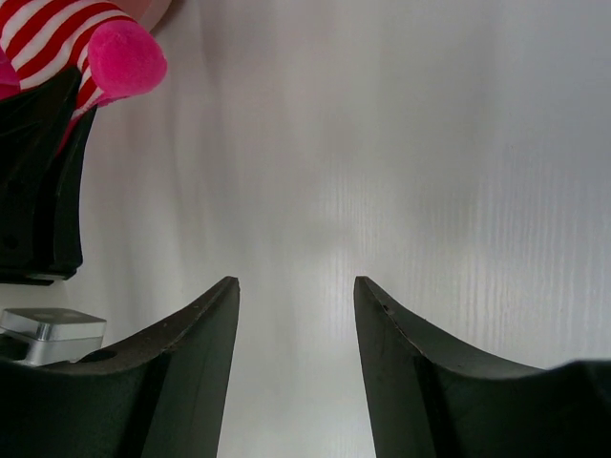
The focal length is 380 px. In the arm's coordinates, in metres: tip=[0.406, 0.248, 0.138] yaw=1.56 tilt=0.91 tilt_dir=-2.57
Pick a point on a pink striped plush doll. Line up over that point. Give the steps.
Pink striped plush doll: at (48, 35)
Going straight down, the gripper lands at: (401, 241)
Error right in the image ≈ -0.173 m
Error up in the image ≈ 0.123 m
Image right, in the arm's axes = (cos(yaw), sin(yaw)) = (cos(1.56), sin(1.56)) = (0.011, 1.000)
Image up, in the arm's axes = (-sin(yaw), cos(yaw)) = (-1.000, 0.011)
Move = error right × image right + error up × image up = -0.173 × (0.011, 1.000) + 0.123 × (-1.000, 0.011) = (-0.125, -0.172) m
Target = tip + move = (0.406, 0.248) + (-0.125, -0.172) = (0.281, 0.076) m
Distance to move = √((-0.125)² + (-0.172)²) = 0.213 m
Lined up before the move (within 0.02 m)? 0.213 ≥ 0.02, so no
